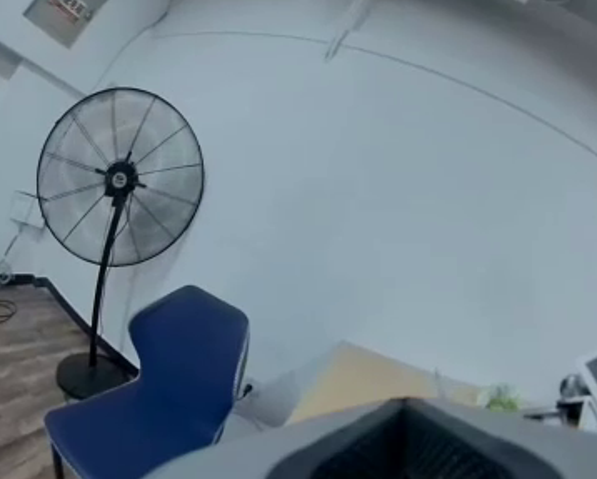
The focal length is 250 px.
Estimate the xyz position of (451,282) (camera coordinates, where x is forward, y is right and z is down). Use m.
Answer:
(0.911, 0.633, 0.177)

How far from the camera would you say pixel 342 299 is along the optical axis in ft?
3.459

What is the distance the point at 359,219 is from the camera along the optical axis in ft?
3.564

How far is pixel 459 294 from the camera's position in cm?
89.1

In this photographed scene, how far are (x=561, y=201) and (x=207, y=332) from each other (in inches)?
63.29

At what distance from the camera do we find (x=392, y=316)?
38.27 inches

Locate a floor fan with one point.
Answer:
[117, 196]

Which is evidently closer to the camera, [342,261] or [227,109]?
[342,261]

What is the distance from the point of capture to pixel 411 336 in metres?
0.932

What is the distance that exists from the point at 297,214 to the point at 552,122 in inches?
57.32

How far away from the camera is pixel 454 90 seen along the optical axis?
1.049 meters

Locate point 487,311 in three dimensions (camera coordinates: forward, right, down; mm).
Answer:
(835, 793, 304)

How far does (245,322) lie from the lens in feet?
2.582

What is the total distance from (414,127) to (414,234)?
53.2 centimetres

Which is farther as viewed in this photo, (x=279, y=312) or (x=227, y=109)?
(x=227, y=109)

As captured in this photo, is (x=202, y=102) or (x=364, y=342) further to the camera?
(x=202, y=102)

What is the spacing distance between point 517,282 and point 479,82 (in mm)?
1094

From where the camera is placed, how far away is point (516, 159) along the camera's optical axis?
89.4 cm
